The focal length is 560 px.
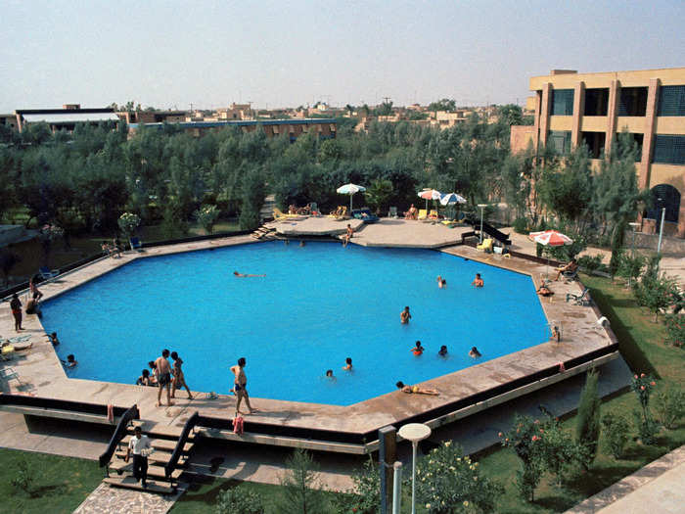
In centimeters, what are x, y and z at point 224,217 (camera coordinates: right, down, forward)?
(-854, -284, 4059)

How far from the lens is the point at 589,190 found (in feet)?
93.3

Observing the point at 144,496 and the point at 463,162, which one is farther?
the point at 463,162

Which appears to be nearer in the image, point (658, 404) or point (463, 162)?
point (658, 404)

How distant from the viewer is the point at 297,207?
3838 centimetres

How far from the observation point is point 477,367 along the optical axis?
1534 centimetres

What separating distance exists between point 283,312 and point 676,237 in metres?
22.6

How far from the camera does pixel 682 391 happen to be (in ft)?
49.1

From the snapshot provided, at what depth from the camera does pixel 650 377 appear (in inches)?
526

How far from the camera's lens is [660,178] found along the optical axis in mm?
30781

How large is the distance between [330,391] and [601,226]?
908 inches

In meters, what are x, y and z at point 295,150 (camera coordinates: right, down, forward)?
(-3.54, -7.96, 41.81)

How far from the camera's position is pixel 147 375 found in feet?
49.0

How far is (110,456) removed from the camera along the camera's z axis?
39.7 ft

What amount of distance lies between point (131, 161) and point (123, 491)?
102ft

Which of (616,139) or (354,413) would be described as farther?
(616,139)

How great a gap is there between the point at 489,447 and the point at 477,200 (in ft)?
89.7

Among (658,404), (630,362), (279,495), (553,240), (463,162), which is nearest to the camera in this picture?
(279,495)

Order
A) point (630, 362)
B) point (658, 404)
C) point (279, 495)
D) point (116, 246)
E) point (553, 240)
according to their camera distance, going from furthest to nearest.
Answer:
point (116, 246), point (553, 240), point (630, 362), point (658, 404), point (279, 495)

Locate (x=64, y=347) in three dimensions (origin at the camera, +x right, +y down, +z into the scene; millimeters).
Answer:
(-9418, 3045, 18953)

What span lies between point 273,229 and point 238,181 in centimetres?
779

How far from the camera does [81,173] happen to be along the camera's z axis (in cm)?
3281

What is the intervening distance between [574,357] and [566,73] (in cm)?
3025
